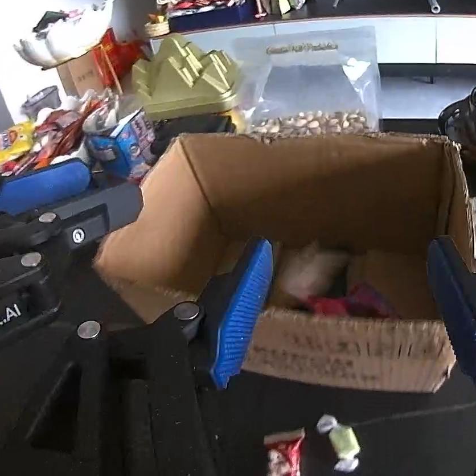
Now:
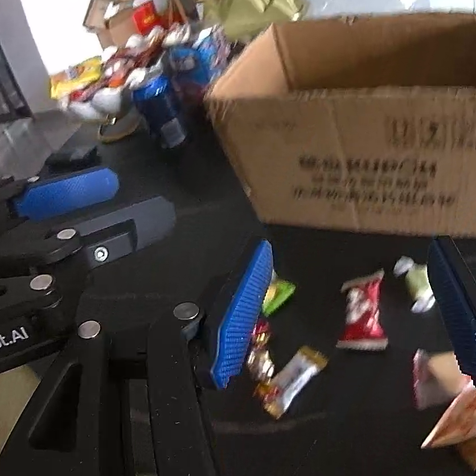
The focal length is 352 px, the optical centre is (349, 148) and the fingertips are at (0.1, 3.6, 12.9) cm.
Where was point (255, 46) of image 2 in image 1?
[164, 166]
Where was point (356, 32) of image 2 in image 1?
[276, 153]
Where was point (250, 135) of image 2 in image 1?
[146, 297]
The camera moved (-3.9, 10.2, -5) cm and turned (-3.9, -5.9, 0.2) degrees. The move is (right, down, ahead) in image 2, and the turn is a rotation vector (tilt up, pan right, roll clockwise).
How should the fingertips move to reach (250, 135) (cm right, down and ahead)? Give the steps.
In image 1: (146, 297)
Lens distortion: too large to triangulate
Depth by eye ≈ 25.7 cm
Right of the camera ≈ -7.5 cm
Down from the camera ≈ -1.0 cm
From the fingertips = (right, down, depth) − fingertips = (-7.5, -1.0, 25.7) − (0.1, 3.6, 12.9) = (-7.6, -4.6, 12.8) cm
Would closing now pinch that exact spot? no
